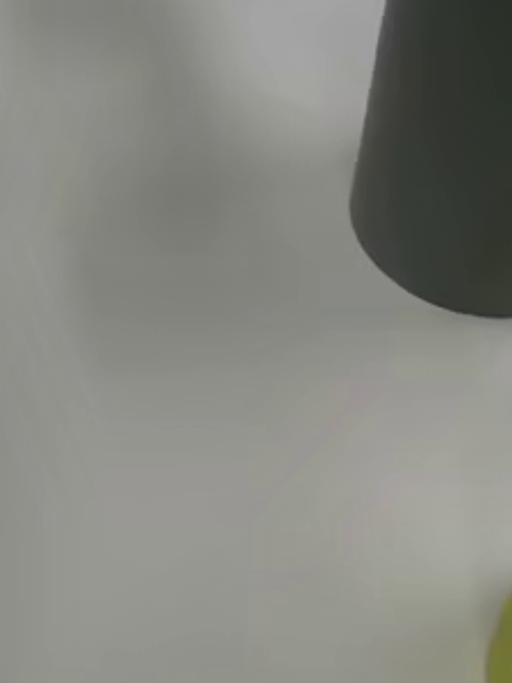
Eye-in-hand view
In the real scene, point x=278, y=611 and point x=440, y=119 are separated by 255 mm, point to point.
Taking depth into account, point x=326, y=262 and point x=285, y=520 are 182 mm apart.
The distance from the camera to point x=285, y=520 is 451 mm.
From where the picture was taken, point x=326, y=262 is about 565 mm away.
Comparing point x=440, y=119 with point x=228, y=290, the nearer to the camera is point x=440, y=119.
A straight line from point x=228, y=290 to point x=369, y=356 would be 92 mm long.
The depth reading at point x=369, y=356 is 524 mm.
